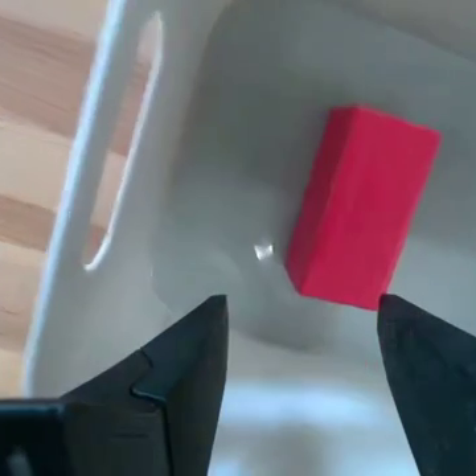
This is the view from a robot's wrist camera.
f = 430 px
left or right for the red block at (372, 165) right
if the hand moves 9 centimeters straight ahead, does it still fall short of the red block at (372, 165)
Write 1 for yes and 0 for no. 0
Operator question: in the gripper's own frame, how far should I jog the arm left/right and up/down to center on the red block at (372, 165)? right: 2.3 centimeters, up: 3.0 centimeters
